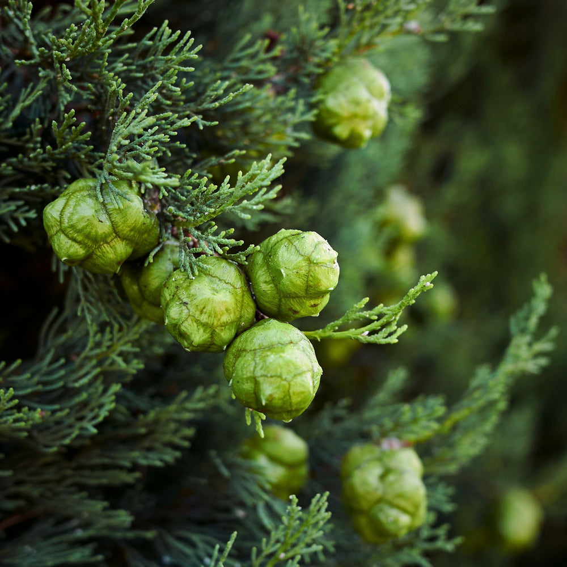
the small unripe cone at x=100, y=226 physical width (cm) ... 2.4
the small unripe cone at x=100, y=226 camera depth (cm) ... 22.1
